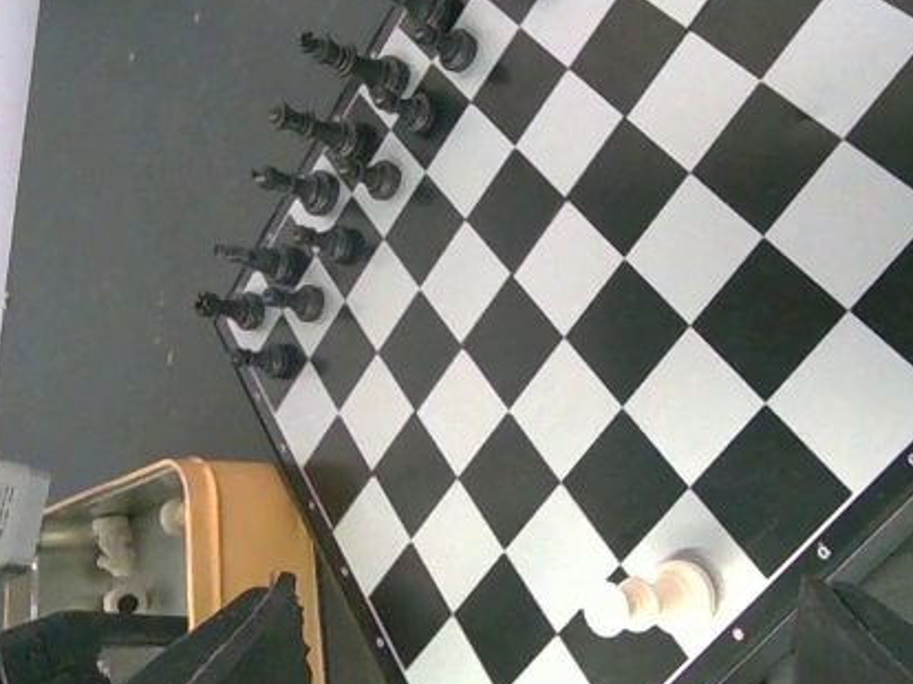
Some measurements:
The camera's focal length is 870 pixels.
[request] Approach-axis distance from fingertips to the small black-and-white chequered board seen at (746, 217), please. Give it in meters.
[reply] 0.155 m
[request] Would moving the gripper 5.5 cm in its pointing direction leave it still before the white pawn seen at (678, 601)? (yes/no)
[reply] yes
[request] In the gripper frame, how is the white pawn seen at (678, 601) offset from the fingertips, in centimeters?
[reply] right by 3.5 cm; down by 8.8 cm; forward by 9.8 cm
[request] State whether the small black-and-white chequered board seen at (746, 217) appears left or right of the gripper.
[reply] right
